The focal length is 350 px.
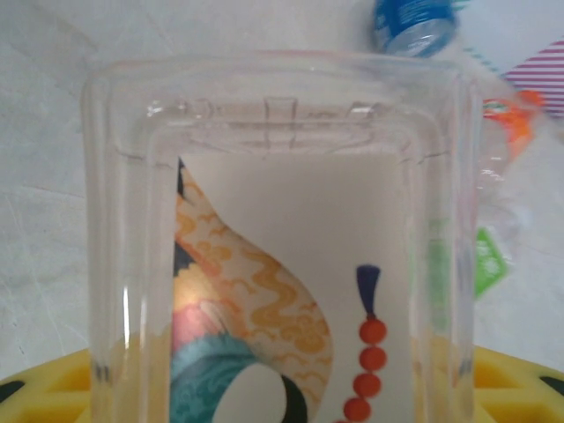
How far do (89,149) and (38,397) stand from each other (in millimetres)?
208

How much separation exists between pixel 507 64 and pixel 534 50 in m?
0.027

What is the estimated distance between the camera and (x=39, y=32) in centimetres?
23.8

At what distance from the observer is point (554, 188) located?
361 mm

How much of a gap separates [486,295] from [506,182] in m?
0.117

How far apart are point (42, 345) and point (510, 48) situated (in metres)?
0.483

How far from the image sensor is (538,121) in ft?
1.228

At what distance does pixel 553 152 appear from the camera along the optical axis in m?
0.371

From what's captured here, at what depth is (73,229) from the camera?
0.221m

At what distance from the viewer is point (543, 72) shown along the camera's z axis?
0.362 meters

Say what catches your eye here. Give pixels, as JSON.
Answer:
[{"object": "clear plastic bottle", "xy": [282, 264]}]

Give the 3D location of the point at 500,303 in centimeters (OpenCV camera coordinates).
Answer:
(20.3, 8.3, 31.1)

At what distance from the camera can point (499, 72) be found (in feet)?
1.256

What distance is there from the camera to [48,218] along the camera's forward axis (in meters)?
0.218

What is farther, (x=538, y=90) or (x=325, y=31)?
(x=538, y=90)

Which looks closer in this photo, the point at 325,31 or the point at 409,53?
the point at 409,53

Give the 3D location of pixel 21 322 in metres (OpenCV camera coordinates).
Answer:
(-0.152, 0.066, 0.204)

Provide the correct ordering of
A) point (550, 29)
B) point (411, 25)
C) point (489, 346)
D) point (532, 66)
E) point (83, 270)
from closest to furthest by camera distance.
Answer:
point (83, 270)
point (411, 25)
point (489, 346)
point (550, 29)
point (532, 66)
